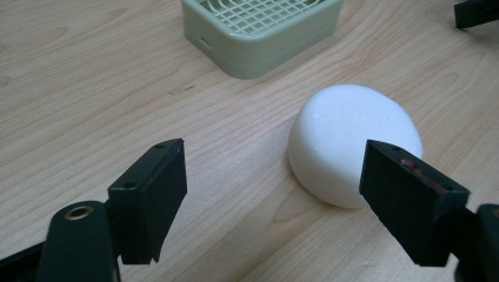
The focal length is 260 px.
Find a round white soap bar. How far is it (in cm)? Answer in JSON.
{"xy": [347, 115], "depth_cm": 13.0}
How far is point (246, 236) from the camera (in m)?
0.130
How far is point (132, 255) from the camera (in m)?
0.067
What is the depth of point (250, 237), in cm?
12.9
